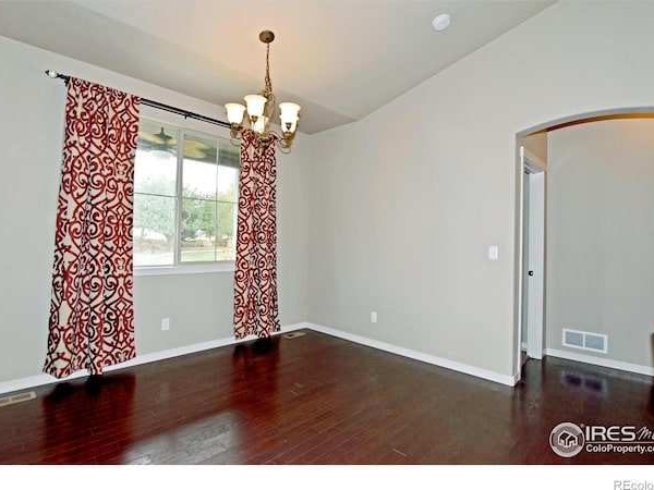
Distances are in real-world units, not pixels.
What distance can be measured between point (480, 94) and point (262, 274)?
3074mm

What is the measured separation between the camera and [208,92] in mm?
3687

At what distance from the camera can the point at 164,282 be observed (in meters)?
3.69

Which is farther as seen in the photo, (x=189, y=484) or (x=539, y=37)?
(x=539, y=37)

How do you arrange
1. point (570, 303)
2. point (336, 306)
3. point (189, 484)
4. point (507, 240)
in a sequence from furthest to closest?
point (336, 306)
point (570, 303)
point (507, 240)
point (189, 484)

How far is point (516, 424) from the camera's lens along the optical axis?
2443mm

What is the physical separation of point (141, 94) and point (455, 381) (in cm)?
409

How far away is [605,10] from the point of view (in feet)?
8.90

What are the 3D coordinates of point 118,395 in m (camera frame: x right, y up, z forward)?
(-1.67, -1.21, 2.84)

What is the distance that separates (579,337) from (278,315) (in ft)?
11.7

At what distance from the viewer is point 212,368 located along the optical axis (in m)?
3.48

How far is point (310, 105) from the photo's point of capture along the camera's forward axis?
3984 mm

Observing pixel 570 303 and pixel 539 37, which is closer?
pixel 539 37

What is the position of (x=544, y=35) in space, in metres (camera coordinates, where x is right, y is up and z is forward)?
(1.91, 1.84, 3.02)

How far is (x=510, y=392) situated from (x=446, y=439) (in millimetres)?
1115

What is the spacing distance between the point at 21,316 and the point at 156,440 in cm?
171

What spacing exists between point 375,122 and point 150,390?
3.69 metres

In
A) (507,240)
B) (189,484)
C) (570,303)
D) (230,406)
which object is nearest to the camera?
(189,484)

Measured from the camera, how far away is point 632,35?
102 inches

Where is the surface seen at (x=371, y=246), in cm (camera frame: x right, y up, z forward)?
(56, -2, 436)

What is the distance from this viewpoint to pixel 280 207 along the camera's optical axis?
477 cm

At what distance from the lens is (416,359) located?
3.80 meters

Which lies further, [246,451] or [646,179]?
[646,179]
